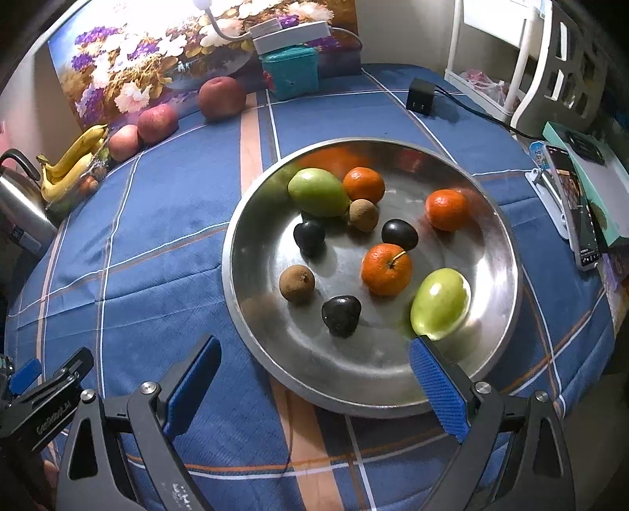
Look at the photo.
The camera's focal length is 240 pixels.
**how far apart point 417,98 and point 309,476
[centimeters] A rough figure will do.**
About 44 centimeters apart.

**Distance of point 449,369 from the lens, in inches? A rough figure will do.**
3 inches or so.

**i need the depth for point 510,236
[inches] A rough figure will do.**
Looks like 6 inches.

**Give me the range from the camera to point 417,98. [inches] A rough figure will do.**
Roughly 10 inches.

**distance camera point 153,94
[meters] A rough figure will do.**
About 0.28 meters from the camera.

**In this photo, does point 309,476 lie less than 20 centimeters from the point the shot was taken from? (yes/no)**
Yes

